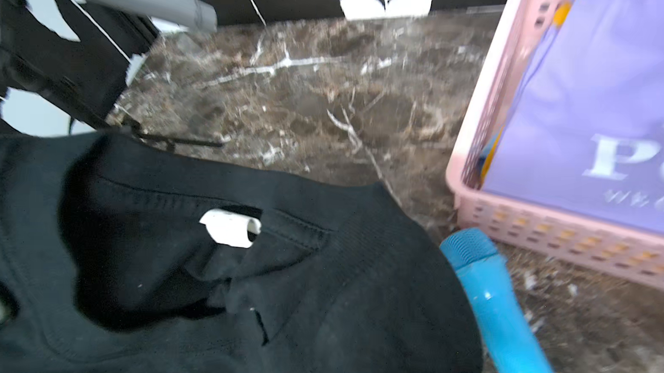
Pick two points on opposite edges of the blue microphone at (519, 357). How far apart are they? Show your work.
Physical span: about 3.2 cm
Opposite edges: (497, 368), (540, 348)
Span in pixels = sqrt((540 - 497)^2 + (368 - 348)^2) = 47 px
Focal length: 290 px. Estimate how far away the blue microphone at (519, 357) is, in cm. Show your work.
Depth = focal length * physical span / span in pixels = 290 * 3.2 / 47 = 19.7 cm
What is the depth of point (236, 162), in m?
0.40
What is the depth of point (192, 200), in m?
0.13
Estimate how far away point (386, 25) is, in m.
0.41
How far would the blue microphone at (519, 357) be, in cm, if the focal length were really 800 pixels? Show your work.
Depth = focal length * physical span / span in pixels = 800 * 3.2 / 47 = 54.5 cm
